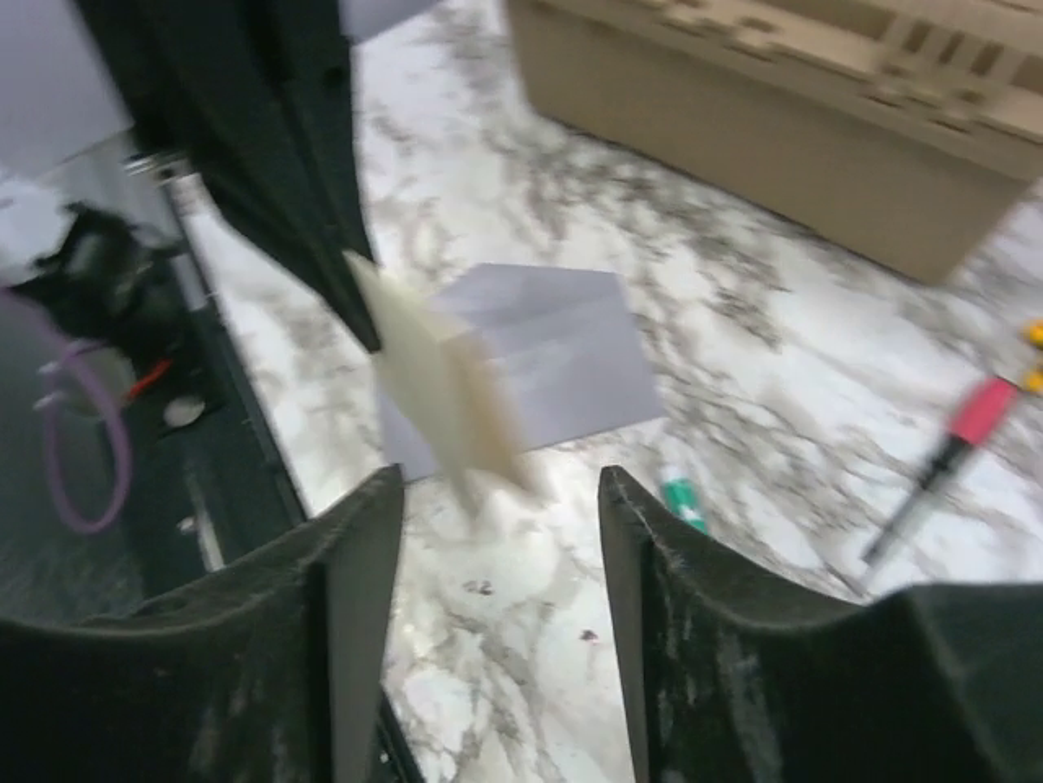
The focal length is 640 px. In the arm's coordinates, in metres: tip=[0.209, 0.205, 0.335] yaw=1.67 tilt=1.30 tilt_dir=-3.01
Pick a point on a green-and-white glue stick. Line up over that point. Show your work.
Green-and-white glue stick: at (678, 493)
Going straight down, the gripper lands at: (583, 618)
Offset right in the picture ~ 0.071 m
Offset up in the picture ~ 0.079 m
Picture right, in the arm's axes = (cos(yaw), sin(yaw)) = (cos(1.67), sin(1.67)) = (-0.099, 0.995)
Picture up, in the arm's axes = (-sin(yaw), cos(yaw)) = (-0.995, -0.099)
Move = offset right * picture right + offset up * picture up = 0.071 * (-0.099, 0.995) + 0.079 * (-0.995, -0.099) = (-0.086, 0.063) m
Target = tip + move = (0.209, 0.205) + (-0.086, 0.063) = (0.123, 0.268) m
Length of the move = sqrt((-0.086)**2 + 0.063**2) = 0.107 m
Lined up before the move (within 0.02 m)? 0.107 >= 0.02, so no
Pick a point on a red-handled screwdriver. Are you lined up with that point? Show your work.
Red-handled screwdriver: at (986, 406)
Going straight down, the gripper lands at: (583, 618)
Offset right in the picture ~ 0.287 m
Offset up in the picture ~ 0.130 m
Picture right, in the arm's axes = (cos(yaw), sin(yaw)) = (cos(1.67), sin(1.67)) = (-0.099, 0.995)
Picture up, in the arm's axes = (-sin(yaw), cos(yaw)) = (-0.995, -0.099)
Move = offset right * picture right + offset up * picture up = 0.287 * (-0.099, 0.995) + 0.130 * (-0.995, -0.099) = (-0.158, 0.273) m
Target = tip + move = (0.209, 0.205) + (-0.158, 0.273) = (0.051, 0.478) m
Length of the move = sqrt((-0.158)**2 + 0.273**2) = 0.315 m
Lined up (within 0.02 m)? 0.315 >= 0.02, so no
